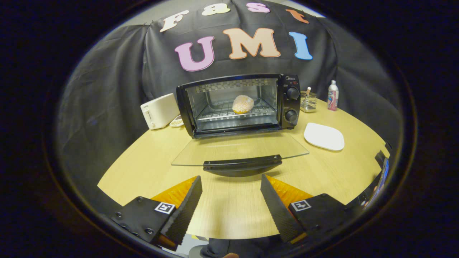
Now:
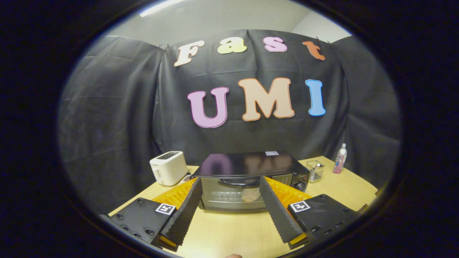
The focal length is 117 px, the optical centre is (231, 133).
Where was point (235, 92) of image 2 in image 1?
[220, 39]
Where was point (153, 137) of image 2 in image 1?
[143, 92]
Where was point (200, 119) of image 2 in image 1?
[189, 65]
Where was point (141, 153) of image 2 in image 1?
[132, 108]
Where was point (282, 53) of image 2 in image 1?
[264, 13]
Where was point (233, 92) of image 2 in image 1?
[219, 39]
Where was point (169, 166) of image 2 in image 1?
[160, 104]
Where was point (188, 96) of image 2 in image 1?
[176, 49]
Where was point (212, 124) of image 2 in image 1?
[201, 67]
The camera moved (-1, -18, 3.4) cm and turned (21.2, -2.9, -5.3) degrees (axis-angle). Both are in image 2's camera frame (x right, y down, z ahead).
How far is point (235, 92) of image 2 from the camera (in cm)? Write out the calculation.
In image 1: (220, 39)
Lens distortion: too large to triangulate
Depth by eye ~ 72.1 cm
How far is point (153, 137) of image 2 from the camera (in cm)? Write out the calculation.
In image 1: (143, 92)
Lens distortion: too large to triangulate
Depth by eye ~ 81.4 cm
